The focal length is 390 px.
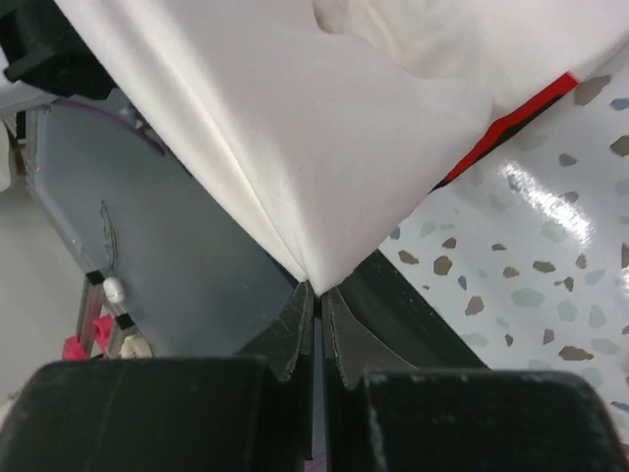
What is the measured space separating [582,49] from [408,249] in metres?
0.179

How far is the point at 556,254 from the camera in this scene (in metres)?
0.262

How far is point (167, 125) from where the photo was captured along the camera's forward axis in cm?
13.6

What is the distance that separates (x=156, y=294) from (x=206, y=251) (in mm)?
190

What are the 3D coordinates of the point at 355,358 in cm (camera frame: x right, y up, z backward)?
(0.6, -2.2, -7.5)

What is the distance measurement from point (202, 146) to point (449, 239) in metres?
0.225

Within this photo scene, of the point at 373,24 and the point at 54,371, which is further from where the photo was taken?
the point at 373,24

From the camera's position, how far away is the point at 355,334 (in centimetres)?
9.0

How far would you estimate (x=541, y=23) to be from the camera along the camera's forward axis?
0.229m

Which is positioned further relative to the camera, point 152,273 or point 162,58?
point 152,273

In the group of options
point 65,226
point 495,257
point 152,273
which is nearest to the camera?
point 495,257

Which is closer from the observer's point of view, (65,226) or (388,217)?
(388,217)

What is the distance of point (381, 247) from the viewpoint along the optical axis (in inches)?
13.67

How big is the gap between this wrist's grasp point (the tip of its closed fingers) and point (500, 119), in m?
0.172

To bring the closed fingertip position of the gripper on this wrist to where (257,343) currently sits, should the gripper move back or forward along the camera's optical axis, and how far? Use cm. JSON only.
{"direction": "back", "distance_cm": 6.5}

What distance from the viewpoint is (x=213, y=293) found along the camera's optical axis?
1.724 feet

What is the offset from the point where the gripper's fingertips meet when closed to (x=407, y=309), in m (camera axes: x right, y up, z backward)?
(0.077, -0.042, -0.197)

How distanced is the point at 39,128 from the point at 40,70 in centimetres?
49.6

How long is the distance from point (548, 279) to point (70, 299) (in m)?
0.986

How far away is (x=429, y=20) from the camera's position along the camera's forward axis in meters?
0.262

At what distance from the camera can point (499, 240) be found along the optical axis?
283 millimetres

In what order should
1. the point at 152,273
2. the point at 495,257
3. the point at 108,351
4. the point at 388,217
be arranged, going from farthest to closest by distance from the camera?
the point at 108,351, the point at 152,273, the point at 495,257, the point at 388,217

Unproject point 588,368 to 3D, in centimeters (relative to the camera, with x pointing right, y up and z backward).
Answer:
(18.9, -9.0, -27.1)

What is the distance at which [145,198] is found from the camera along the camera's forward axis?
56.2cm

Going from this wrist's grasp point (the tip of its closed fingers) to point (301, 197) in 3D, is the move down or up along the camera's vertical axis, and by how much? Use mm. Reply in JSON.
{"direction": "up", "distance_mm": 33}

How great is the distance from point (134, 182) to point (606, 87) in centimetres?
56.4

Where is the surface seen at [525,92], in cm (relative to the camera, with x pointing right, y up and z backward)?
(12.8, 9.4, -24.1)
